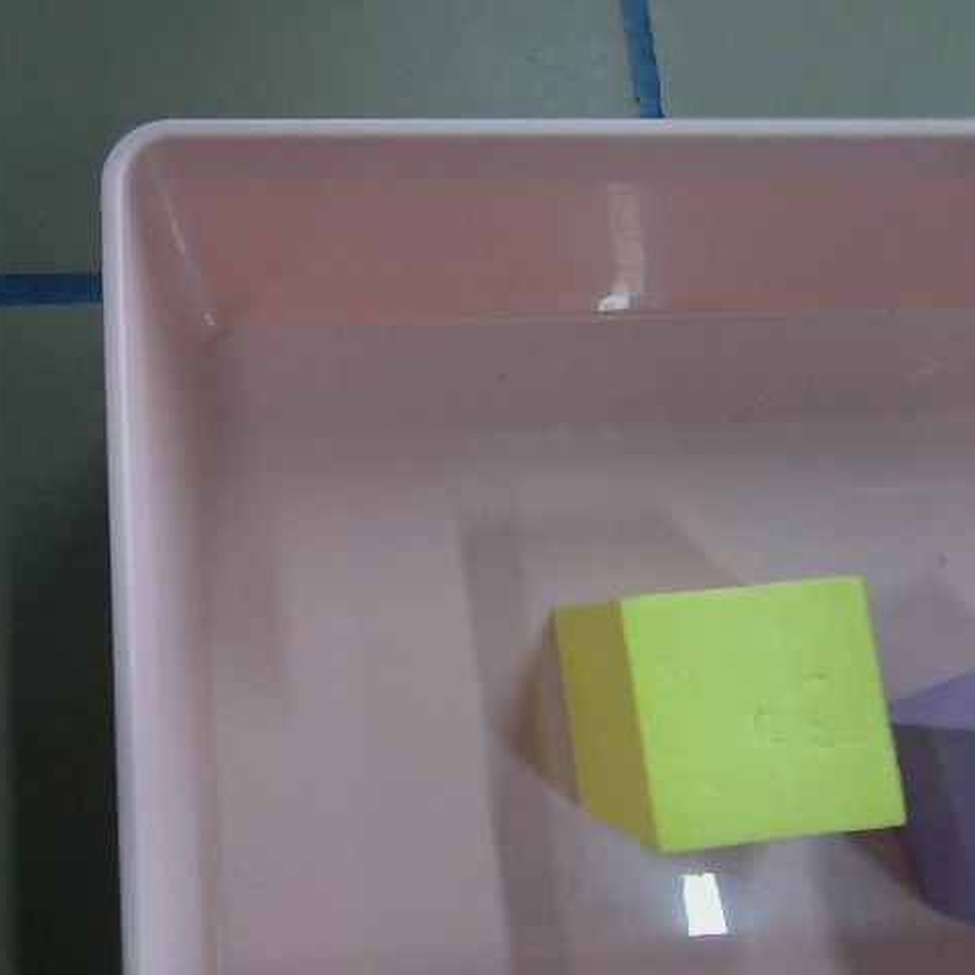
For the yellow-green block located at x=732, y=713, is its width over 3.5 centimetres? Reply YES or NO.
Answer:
YES
